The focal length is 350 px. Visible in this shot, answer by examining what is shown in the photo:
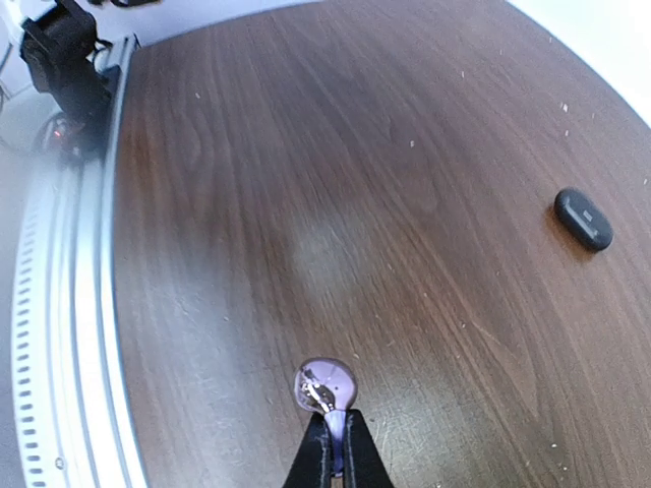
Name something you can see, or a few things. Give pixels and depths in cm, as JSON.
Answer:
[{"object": "metal rail", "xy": [61, 305], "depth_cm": 23.3}]

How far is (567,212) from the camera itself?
252mm

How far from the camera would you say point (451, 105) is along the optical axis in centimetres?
33.5

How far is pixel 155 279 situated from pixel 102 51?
483mm

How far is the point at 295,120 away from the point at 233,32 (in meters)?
0.238

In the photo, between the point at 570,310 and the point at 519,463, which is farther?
the point at 570,310

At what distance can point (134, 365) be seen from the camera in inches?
8.40

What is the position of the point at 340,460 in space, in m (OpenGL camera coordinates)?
(0.002, -0.056, -0.076)

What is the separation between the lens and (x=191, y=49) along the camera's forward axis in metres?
0.409

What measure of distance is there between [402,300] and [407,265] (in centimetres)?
2.7

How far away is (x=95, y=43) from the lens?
0.930ft

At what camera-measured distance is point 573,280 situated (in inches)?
9.36

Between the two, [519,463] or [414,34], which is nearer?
[519,463]

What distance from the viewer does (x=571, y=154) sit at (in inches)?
12.01

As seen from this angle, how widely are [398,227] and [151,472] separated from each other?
25.9cm

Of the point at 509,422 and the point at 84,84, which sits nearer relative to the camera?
the point at 509,422

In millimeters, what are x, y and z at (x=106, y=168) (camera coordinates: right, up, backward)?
(-236, 77, -305)

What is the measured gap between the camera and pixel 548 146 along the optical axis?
30.9 centimetres
